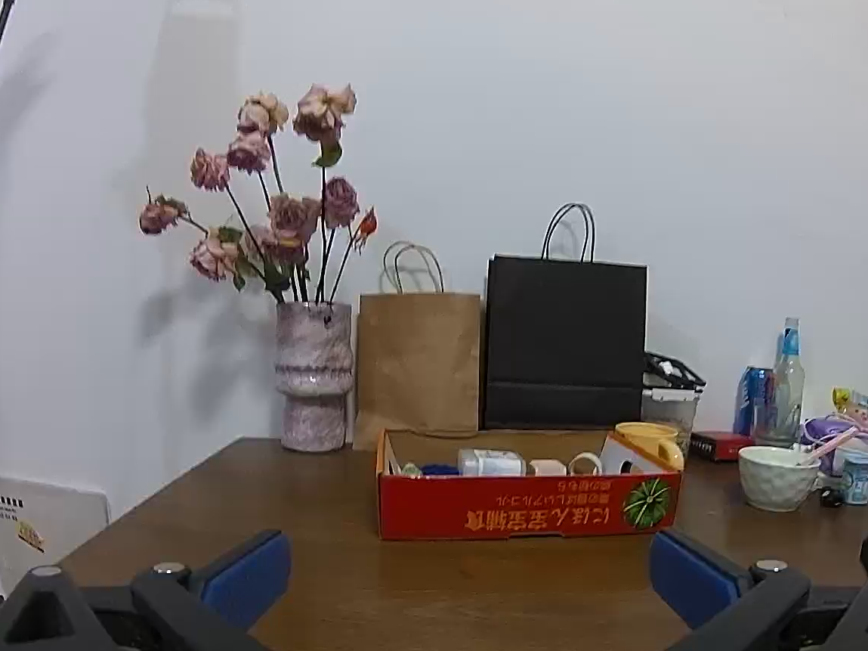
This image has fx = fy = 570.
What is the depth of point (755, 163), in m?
0.953
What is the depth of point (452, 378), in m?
0.917
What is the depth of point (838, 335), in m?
1.006
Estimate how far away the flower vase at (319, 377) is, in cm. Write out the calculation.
Real size ≈ 12.6 cm
Edges: (276, 377), (353, 377)
Size in the image = 353 − 276 = 77 px
Depth = focal length × real size ÷ size in the image = 570 × 12.6 ÷ 77 = 93.3 cm
